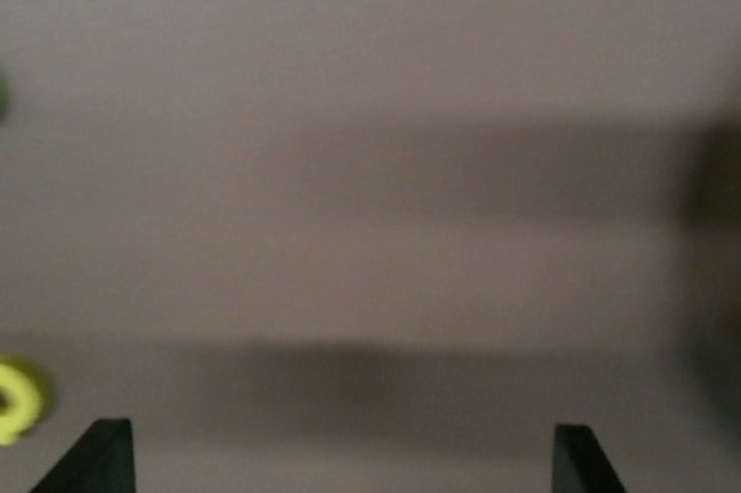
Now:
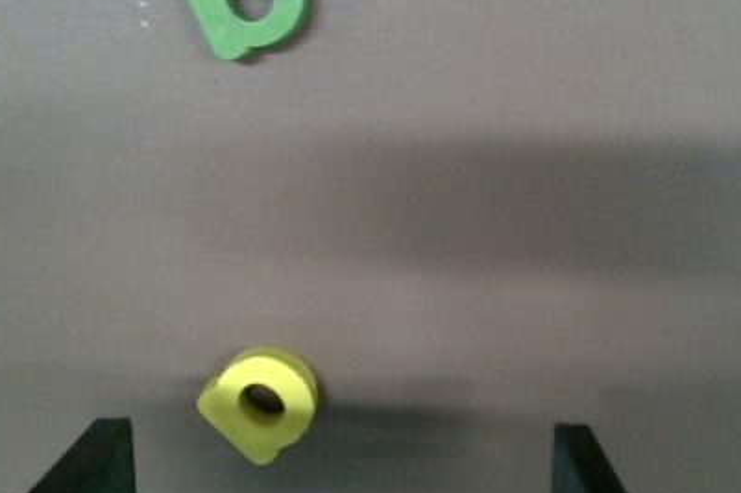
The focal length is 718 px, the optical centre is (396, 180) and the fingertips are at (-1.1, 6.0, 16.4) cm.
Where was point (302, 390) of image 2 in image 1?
[22, 387]
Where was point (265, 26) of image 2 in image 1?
out of view
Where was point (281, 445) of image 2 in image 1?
[19, 429]
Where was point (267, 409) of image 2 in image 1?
[1, 403]
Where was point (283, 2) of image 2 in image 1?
out of view
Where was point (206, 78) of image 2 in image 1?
out of view
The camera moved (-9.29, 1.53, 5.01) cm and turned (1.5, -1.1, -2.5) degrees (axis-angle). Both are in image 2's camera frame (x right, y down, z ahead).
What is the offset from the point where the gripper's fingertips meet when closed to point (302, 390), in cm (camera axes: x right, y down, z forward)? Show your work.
In image 1: (22, 387)
Lens distortion: small
Without the rotation = (22, 387) rotated by (-1.5, 1.1, 2.5) degrees = (28, 389)
Shift in x = 28 - 302 = -274 px
Pixels from centre = 28 - 396 = -368 px
Depth = (focal length * move right - pixels from centre * move ahead) / shift = (718 * (-9.29) - (-368) * 5.01) / (-274) = (-6670.22 - (-1843.68)) / (-274) = -4826.54 / (-274) = 17.6 cm
Right of the camera = (x - centre x) * depth / focal length = (302 - 396) * 17.6 / 718 = -2.3 cm
Down from the camera = (y - centre y) * depth / focal length = (390 - 180) * 17.6 / 718 = 5.1 cm
Offset = (right, down, depth) - fingertips = (-2.3, 5.1, 17.6) - (-1.1, 6.0, 16.4) = (-1.2, -0.9, 1.2) cm
Between the fingers? maybe
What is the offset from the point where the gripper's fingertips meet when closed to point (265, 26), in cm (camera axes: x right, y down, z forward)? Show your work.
In image 1: out of view, so can't triangulate
Depth by eye ~ 15.3 cm
Right of the camera = (x - centre x) * depth / focal length = (265 - 396) * 15.3 / 718 = -2.8 cm
Down from the camera = (y - centre y) * depth / focal length = (26 - 180) * 15.3 / 718 = -3.3 cm
Offset = (right, down, depth) - fingertips = (-2.8, -3.3, 15.3) - (-1.1, 6.0, 16.4) = (-1.7, -9.3, -1.1) cm
Between the fingers? no
